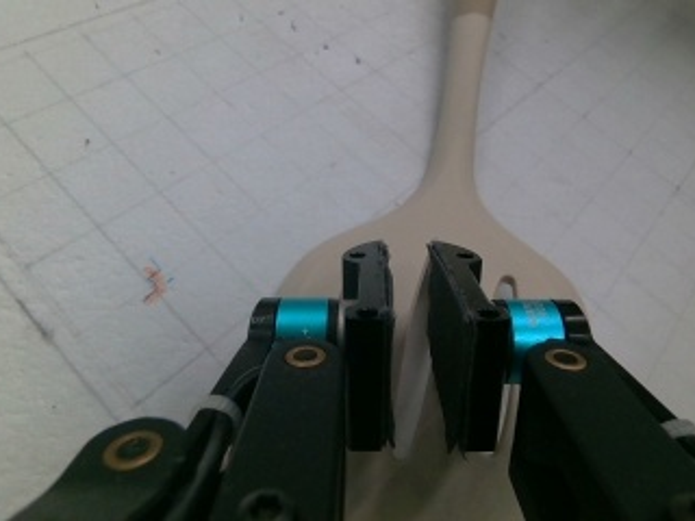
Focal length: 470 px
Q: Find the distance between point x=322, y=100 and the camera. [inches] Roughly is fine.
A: 7 inches
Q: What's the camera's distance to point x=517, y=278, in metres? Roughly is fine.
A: 0.15 metres
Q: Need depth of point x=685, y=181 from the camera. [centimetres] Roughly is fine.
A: 19 centimetres
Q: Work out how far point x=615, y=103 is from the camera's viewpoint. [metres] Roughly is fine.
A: 0.21 metres
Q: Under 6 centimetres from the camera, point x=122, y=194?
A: no
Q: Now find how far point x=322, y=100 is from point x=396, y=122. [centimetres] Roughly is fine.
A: 3 centimetres
